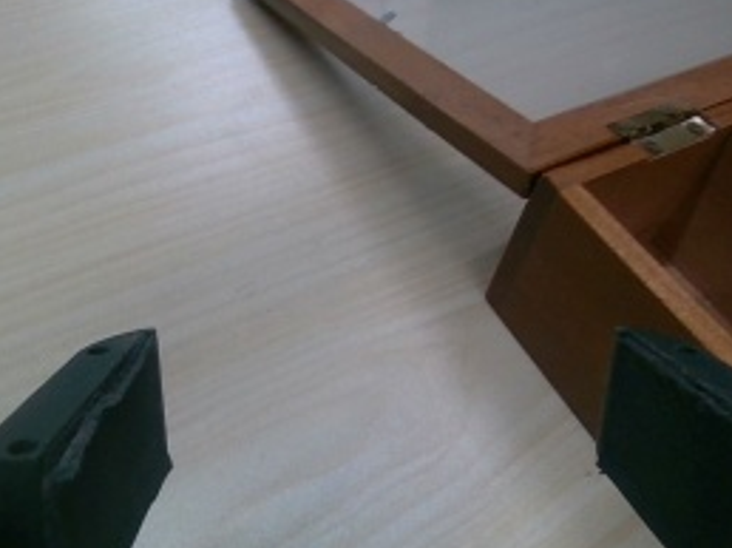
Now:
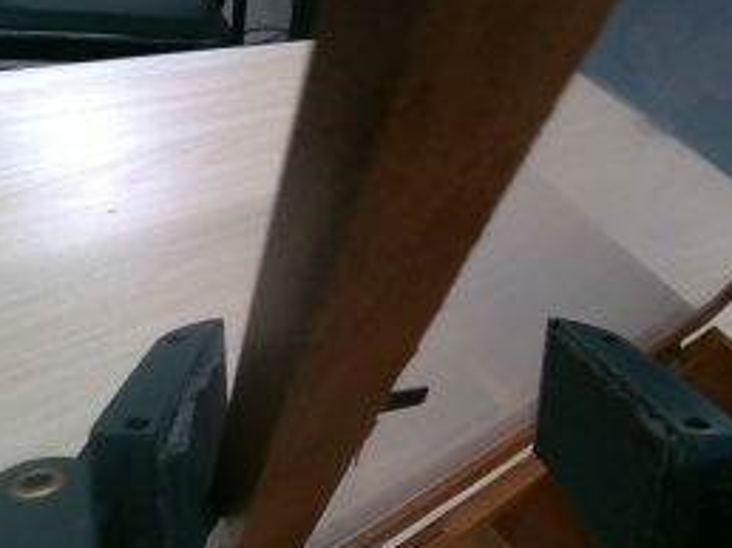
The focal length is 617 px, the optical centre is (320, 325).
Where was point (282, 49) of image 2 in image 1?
out of view
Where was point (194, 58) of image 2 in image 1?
out of view
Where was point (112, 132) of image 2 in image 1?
out of view
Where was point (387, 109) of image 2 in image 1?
moved
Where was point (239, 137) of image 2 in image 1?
out of view
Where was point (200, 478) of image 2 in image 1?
on the gripper
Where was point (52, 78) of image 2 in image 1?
out of view
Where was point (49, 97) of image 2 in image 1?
out of view
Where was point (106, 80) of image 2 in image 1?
out of view
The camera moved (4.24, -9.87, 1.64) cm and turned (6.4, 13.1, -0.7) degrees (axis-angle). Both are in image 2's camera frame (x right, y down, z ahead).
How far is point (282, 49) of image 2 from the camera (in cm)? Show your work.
Match in image 1: out of view, so can't triangulate
Depth by eye ≈ 45.2 cm
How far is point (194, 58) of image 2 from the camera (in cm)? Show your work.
Match in image 1: out of view, so can't triangulate
Depth by eye ≈ 41.3 cm
